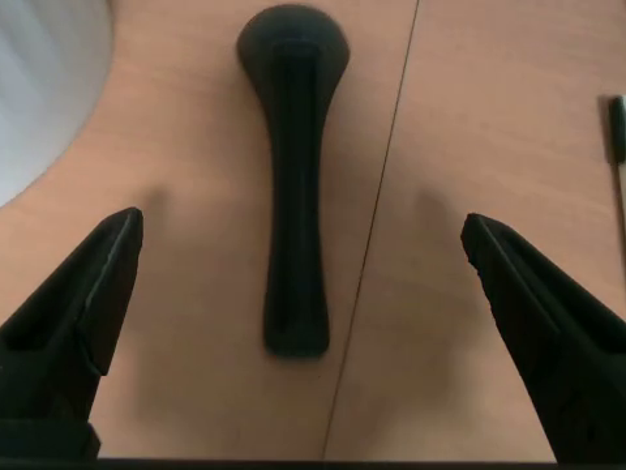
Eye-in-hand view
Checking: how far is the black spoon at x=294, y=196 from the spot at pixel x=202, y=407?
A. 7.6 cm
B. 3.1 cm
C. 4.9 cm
A. 7.6 cm

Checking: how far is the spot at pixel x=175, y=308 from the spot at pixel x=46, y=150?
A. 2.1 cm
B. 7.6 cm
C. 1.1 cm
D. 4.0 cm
B. 7.6 cm

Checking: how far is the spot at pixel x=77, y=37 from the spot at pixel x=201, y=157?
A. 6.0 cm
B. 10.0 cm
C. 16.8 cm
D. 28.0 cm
A. 6.0 cm

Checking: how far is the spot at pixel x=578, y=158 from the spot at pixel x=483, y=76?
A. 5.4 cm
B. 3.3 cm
A. 5.4 cm

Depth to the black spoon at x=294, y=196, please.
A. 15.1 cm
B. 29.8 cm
A. 15.1 cm

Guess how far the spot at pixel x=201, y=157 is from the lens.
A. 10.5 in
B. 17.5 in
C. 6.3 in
C. 6.3 in

